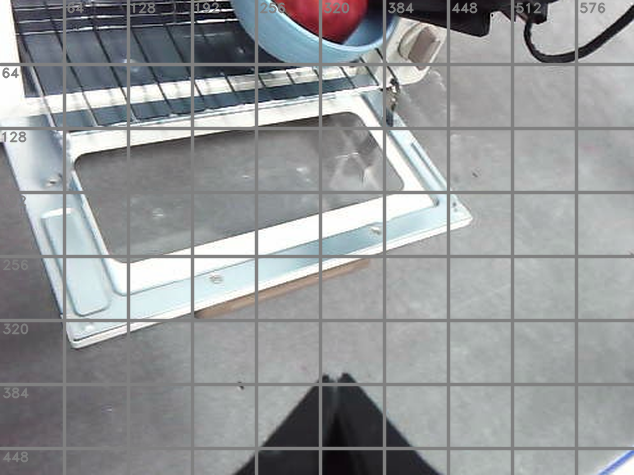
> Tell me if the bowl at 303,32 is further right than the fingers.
no
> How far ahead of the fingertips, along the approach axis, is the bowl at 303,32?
approx. 29.1 cm
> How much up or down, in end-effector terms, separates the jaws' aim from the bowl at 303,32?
up: 7.0 cm
